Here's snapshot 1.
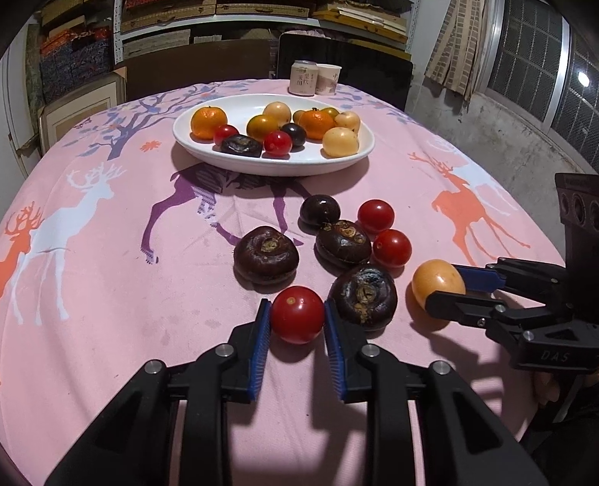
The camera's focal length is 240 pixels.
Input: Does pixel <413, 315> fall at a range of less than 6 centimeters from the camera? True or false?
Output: false
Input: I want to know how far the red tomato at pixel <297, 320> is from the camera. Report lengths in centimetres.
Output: 10.5
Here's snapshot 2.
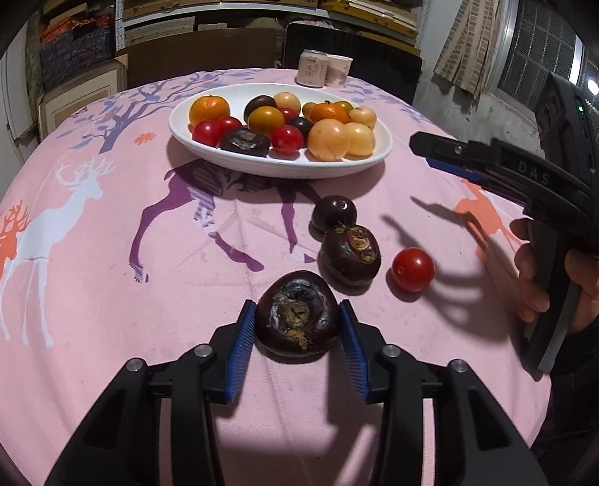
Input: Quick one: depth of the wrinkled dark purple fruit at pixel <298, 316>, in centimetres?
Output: 10.9
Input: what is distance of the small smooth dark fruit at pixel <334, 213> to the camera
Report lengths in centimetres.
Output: 15.6
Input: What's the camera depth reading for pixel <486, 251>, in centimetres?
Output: 19.0
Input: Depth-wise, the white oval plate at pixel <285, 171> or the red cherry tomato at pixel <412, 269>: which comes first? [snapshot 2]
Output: red cherry tomato
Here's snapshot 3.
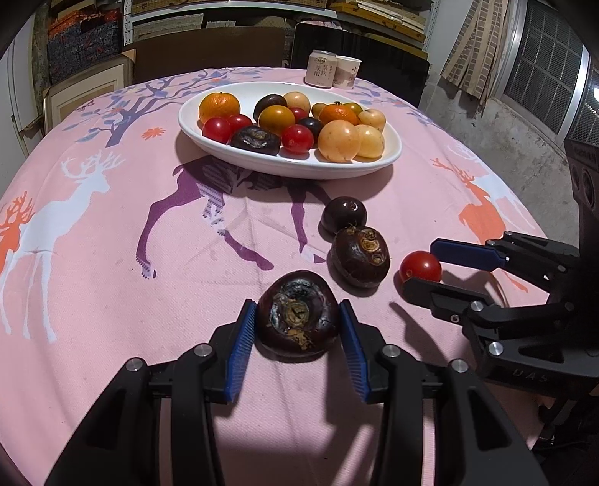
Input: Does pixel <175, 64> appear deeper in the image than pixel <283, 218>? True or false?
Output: true
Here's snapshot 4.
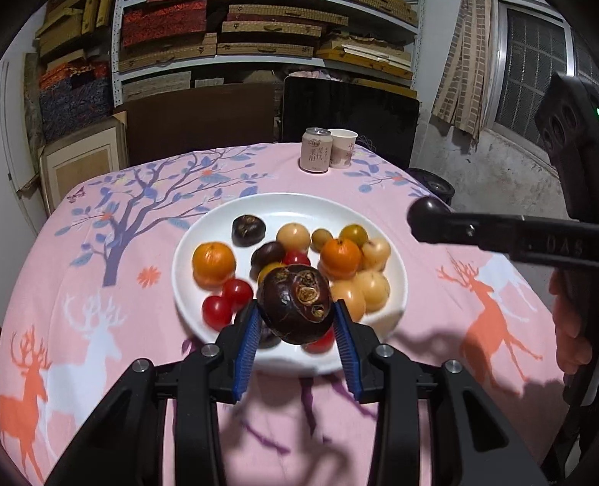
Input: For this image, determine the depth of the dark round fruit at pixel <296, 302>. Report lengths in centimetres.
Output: 10.3
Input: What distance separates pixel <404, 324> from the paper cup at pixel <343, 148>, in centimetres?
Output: 40.0
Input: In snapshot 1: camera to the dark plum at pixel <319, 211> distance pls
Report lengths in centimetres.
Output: 17.8
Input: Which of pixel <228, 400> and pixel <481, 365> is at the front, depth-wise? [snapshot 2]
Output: pixel <228, 400>
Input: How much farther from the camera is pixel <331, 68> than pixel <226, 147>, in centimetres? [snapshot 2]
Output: 26.2
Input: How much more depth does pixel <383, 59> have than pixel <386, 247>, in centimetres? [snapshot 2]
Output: 93.3
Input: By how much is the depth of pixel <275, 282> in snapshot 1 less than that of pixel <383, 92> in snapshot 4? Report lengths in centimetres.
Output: 106.3
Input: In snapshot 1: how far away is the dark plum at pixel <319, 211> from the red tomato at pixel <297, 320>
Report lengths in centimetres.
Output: 9.6
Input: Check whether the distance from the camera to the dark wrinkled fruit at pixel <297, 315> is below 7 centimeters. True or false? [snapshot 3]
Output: false
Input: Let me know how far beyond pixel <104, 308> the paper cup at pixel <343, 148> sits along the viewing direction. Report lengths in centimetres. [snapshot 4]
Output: 29.6
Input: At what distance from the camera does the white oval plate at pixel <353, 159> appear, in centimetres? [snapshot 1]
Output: 21.5
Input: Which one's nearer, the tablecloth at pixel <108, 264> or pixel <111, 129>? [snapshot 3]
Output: tablecloth at pixel <108, 264>
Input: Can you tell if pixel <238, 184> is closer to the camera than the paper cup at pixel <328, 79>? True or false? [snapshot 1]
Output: true
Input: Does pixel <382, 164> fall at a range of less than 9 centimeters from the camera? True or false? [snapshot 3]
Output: false
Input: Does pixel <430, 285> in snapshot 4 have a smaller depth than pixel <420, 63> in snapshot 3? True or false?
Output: true
